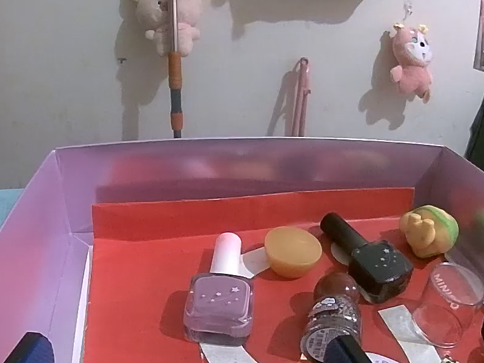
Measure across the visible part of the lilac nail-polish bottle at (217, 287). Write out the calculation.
Real span: about 3.3 cm
Edge pixels: (190, 287), (252, 289)
Apparent span = sqrt((252 - 190)^2 + (289 - 287)^2) = 62 px
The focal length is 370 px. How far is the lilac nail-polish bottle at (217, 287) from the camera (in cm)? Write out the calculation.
Distance = focal length * real span / apparent span = 370 * 3.3 / 62 = 19.7 cm
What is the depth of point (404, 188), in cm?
26.8
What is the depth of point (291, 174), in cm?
25.8
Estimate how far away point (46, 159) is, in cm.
21.7
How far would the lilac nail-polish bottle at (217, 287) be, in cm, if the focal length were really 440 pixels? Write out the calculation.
Distance = focal length * real span / apparent span = 440 * 3.3 / 62 = 23.4 cm
